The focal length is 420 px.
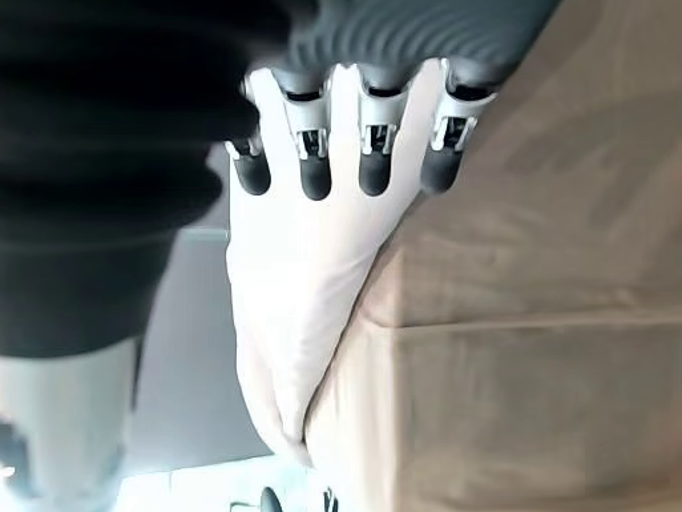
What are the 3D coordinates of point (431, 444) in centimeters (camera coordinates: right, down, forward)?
(8.4, 17.8, 40.2)

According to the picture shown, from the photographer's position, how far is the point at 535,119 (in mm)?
368

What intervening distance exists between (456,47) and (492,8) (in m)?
0.011

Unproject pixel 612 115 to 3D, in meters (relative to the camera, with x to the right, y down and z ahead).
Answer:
(0.230, -0.120, 0.378)

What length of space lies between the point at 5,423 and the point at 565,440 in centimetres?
47.3

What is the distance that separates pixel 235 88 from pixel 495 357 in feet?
1.340

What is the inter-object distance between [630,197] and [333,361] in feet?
1.128

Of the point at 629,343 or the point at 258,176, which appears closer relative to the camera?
the point at 258,176

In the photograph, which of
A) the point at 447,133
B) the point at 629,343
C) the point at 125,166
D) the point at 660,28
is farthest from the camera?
the point at 629,343

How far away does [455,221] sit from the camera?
382 millimetres

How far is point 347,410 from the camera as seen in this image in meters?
0.471

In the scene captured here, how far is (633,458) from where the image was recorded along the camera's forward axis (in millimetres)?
428

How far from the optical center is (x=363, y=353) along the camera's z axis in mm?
438

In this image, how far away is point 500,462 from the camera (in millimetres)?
408

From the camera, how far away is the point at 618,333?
42.9 centimetres

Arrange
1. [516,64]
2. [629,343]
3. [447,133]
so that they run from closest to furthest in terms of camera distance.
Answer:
[516,64]
[447,133]
[629,343]

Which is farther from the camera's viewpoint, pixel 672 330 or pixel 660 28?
pixel 672 330

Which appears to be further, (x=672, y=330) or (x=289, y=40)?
(x=672, y=330)

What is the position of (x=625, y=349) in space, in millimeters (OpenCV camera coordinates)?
(277, 91, 433)

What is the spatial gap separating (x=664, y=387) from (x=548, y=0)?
1.607 ft

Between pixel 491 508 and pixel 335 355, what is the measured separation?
0.212 m

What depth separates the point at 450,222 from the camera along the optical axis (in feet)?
1.255

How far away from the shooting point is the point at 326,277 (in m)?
0.423
